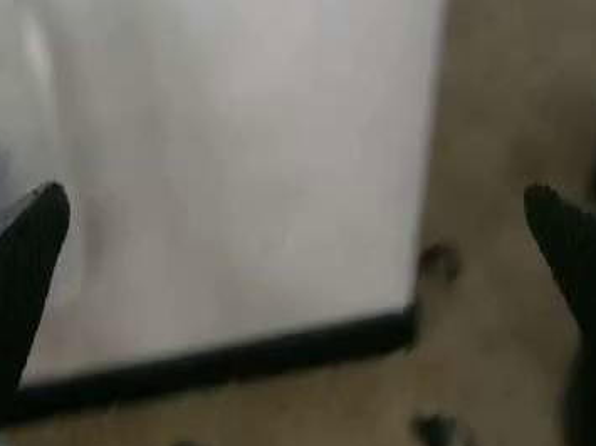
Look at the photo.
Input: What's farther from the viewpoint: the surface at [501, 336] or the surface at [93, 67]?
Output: The surface at [501, 336] is deeper.
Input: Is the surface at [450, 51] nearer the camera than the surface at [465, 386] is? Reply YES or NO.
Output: NO
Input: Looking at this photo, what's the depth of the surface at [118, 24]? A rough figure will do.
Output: 47 cm from the camera.
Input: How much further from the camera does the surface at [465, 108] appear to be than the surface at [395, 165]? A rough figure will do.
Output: Looks like 57 cm.
